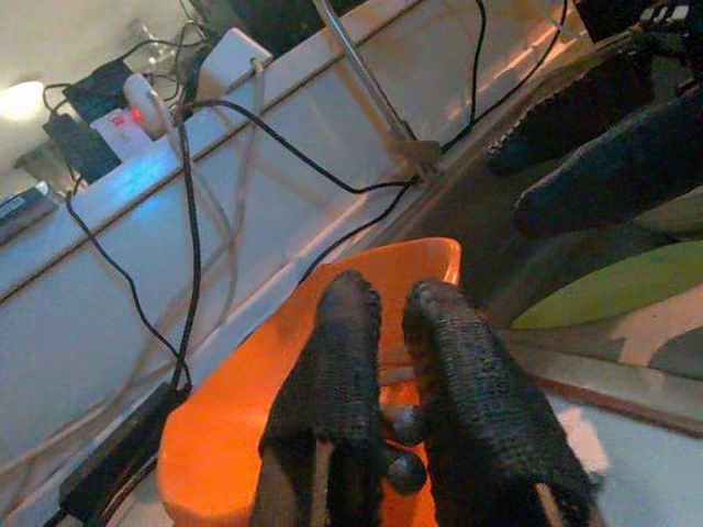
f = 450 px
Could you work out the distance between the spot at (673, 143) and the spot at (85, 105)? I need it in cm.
57.1 cm
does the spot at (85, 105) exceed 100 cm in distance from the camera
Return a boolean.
false
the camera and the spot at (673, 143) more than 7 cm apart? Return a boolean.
true
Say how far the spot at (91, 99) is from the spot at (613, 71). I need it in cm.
53.1 cm
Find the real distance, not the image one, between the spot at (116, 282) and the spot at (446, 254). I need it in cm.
38.1 cm
